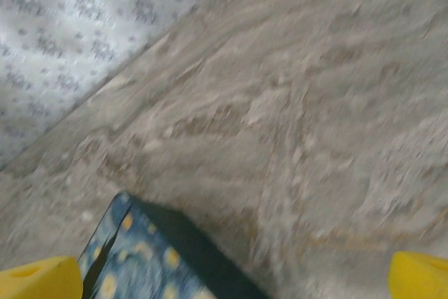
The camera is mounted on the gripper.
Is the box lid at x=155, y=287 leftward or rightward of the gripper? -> left
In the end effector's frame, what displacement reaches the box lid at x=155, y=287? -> left by 56 millimetres, down by 116 millimetres, forward by 95 millimetres
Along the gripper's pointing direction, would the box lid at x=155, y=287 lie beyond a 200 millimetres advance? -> no
